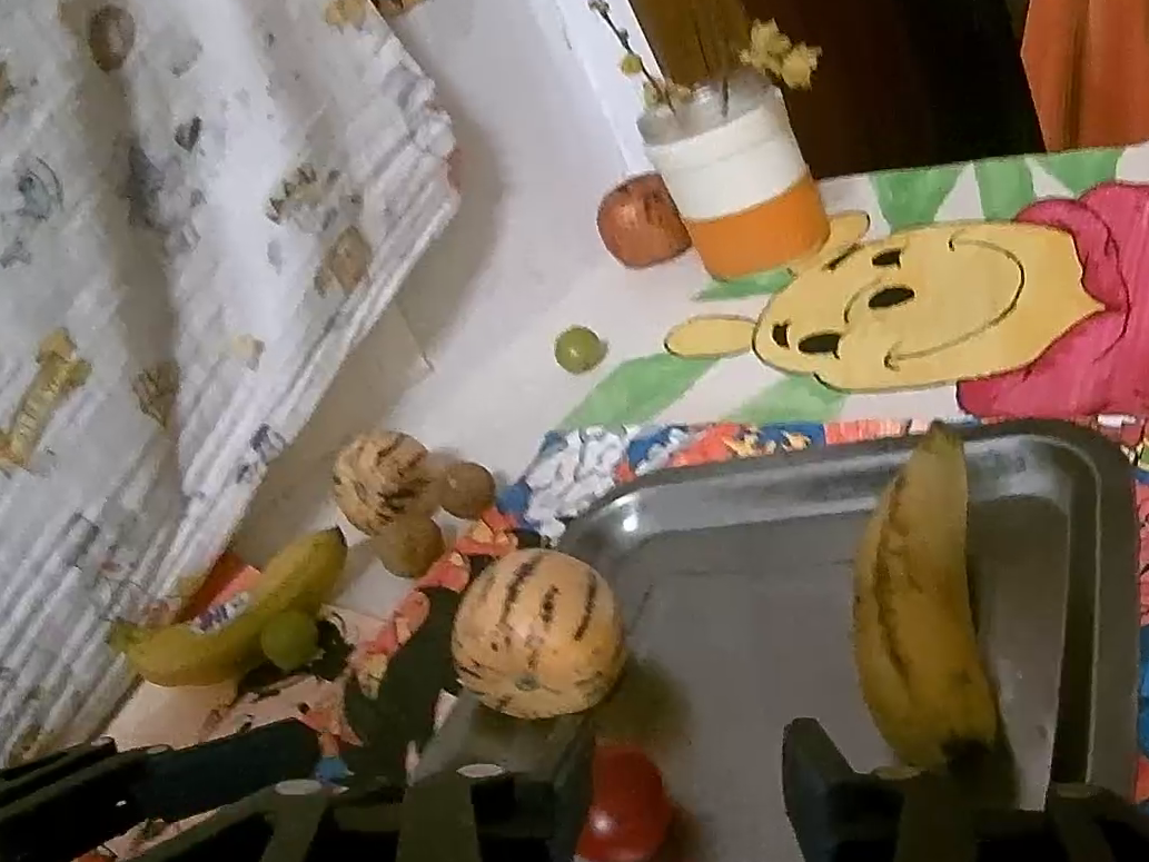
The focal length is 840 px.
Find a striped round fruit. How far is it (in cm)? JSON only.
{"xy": [540, 627], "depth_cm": 23.3}
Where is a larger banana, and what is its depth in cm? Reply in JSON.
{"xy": [922, 677], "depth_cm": 17.7}
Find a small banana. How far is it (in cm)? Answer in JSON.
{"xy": [211, 647], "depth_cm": 34.4}
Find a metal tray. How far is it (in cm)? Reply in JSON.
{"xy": [724, 567], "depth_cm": 28.2}
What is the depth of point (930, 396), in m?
0.32
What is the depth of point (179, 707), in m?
0.36
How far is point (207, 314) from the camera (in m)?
0.37
